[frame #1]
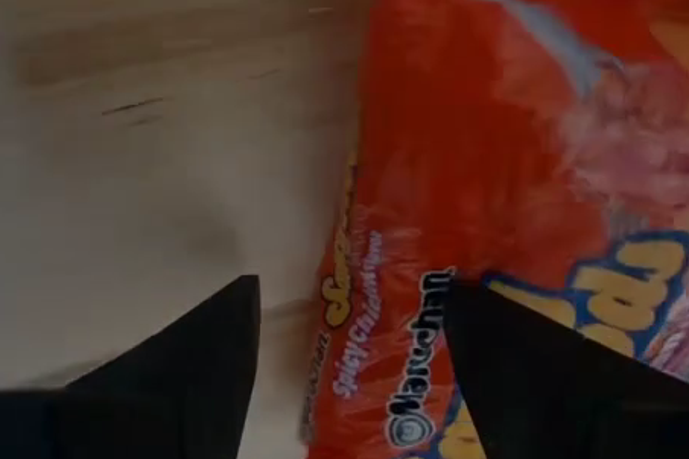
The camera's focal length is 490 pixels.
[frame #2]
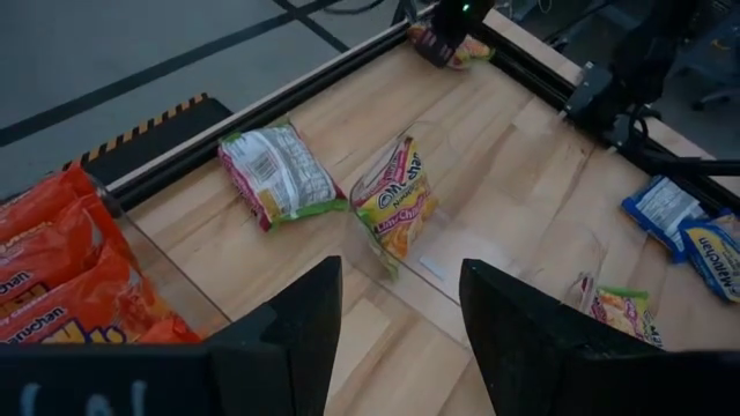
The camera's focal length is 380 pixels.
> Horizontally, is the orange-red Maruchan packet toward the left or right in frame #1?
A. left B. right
B.
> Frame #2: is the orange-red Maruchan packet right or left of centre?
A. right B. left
B.
